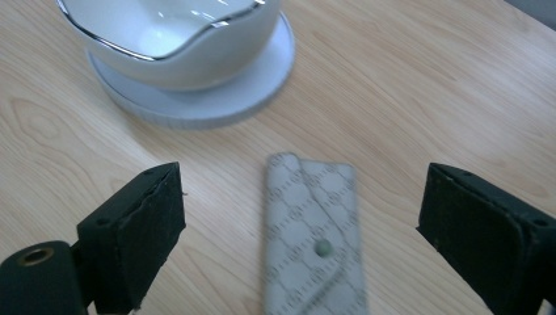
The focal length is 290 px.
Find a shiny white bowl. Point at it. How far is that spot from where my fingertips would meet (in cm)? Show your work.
Where the fingertips would meet: at (300, 173), depth ≈ 11.2 cm
Shiny white bowl: at (134, 37), depth ≈ 22.4 cm
Forward = object depth − fingertip depth = 22.4 − 11.2 = 11.2 cm
Right of the fingertips ≈ -12.2 cm
Down from the fingertips ≈ -10.1 cm
Distance = √(forward² + right² + down²) = √(11.2² + (-12.2)² + (-10.1)²) = 19.4 cm
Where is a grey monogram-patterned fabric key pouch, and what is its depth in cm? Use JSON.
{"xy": [315, 277], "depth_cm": 16.2}
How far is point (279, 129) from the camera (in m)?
0.229
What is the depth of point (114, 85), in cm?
20.6
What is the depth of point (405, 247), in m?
0.205
